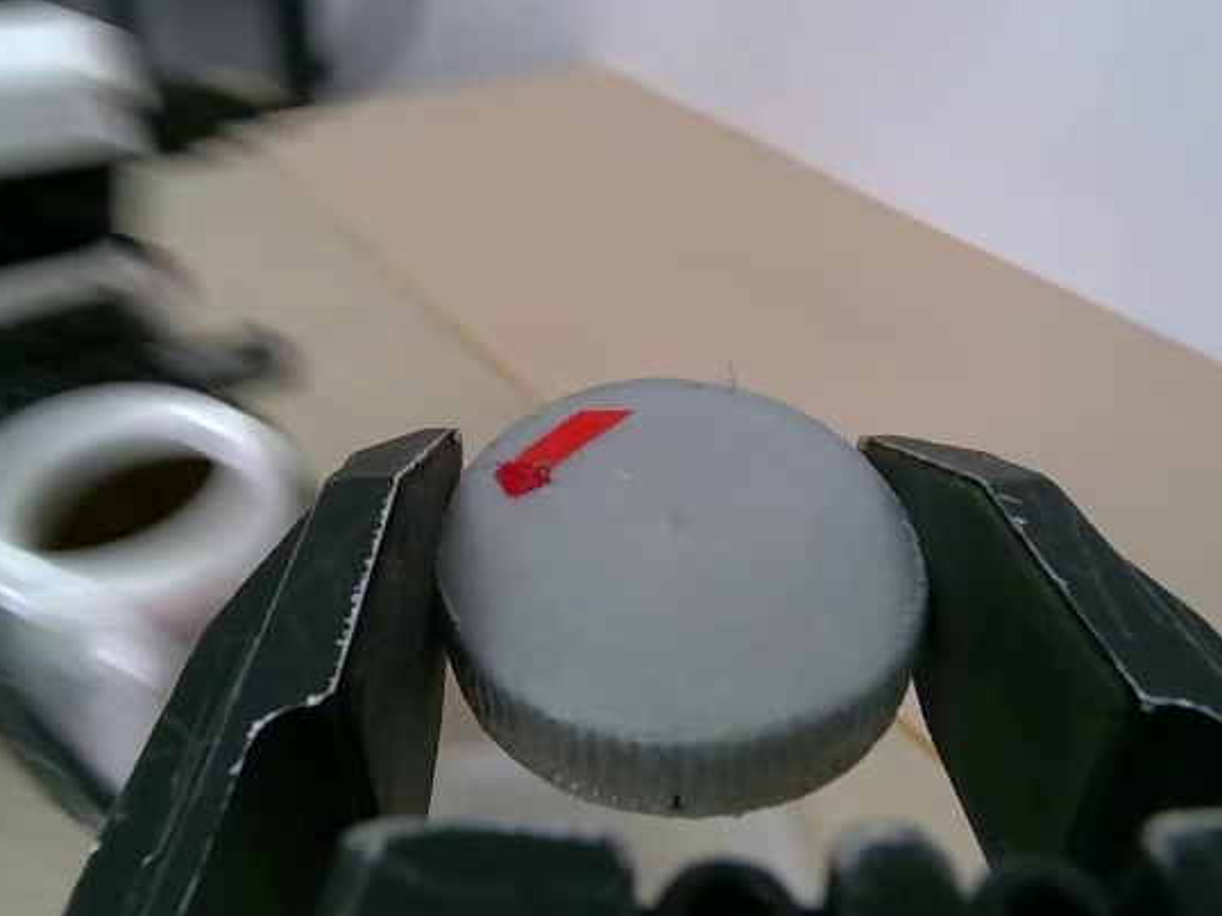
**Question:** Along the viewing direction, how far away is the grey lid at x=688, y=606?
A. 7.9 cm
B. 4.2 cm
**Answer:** A

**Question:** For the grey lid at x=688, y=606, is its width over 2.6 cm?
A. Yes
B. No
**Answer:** A

